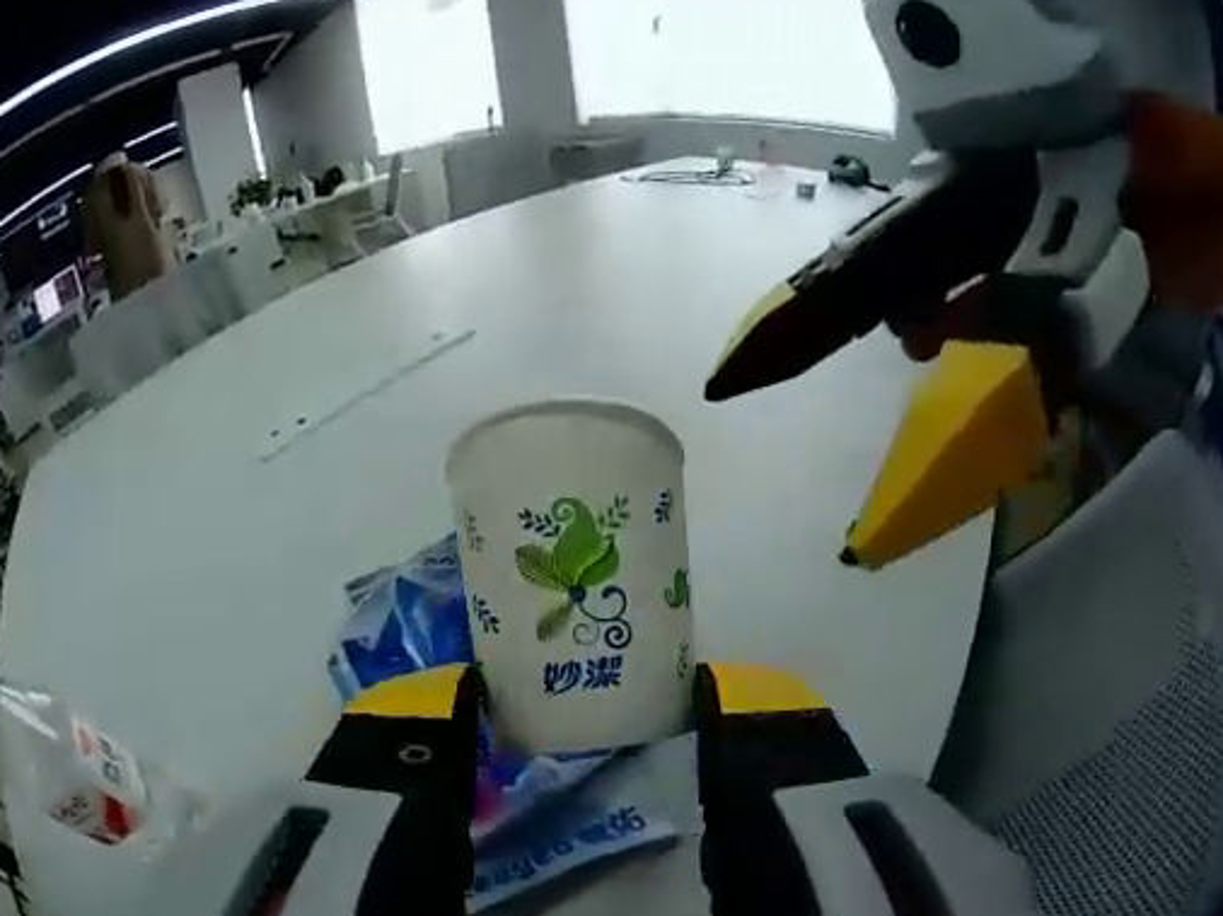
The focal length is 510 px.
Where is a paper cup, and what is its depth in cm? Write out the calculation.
Position in the image: (564, 487)
Endpoints: (468, 588), (688, 559)
Apparent size = √((688 − 468)² + (588 − 559)²) = 222 px
Real size ≈ 5.2 cm
Distance = focal length × real size ÷ apparent size = 510 × 5.2 ÷ 222 = 11.9 cm
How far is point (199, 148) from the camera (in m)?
3.653
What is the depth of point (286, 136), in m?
4.602
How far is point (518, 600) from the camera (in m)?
0.105
